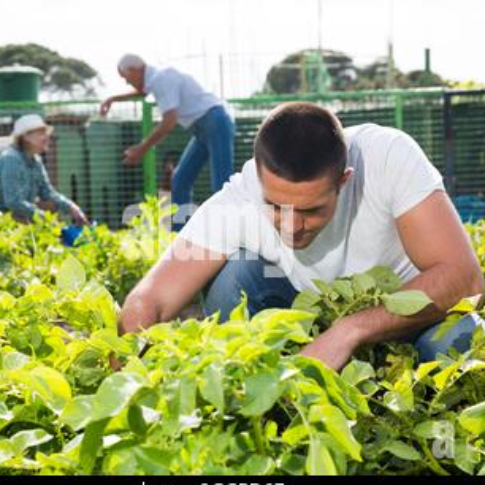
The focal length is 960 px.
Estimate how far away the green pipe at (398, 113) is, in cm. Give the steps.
Edges: (399, 94), (399, 128)
Physical size ≈ 30.9 cm
Size in pixels = 128 - 94 = 34 px
Depth = focal length · physical size / size in pixels = 960 · 30.9 / 34 = 872.5 cm
